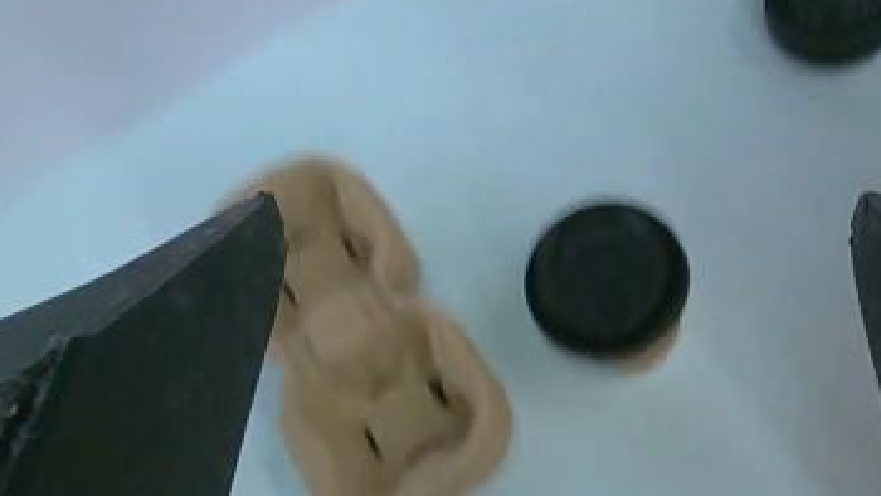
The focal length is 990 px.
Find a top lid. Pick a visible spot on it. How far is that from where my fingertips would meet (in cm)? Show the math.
Where the fingertips would meet: pixel (562, 220), depth ~ 14.9 cm
Top lid: pixel (607, 270), depth ~ 51.7 cm
Ahead = object depth - fingertip depth = 51.7 - 14.9 = 36.8 cm
Right of the fingertips ~ 1.9 cm
Down from the fingertips ~ 7.0 cm
Straight-line distance = sqrt(ahead**2 + right**2 + down**2) = sqrt(36.8**2 + 1.9**2 + 7.0**2) = 37.5 cm
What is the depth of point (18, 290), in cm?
70.0
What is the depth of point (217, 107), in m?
0.746
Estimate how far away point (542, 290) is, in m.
0.519
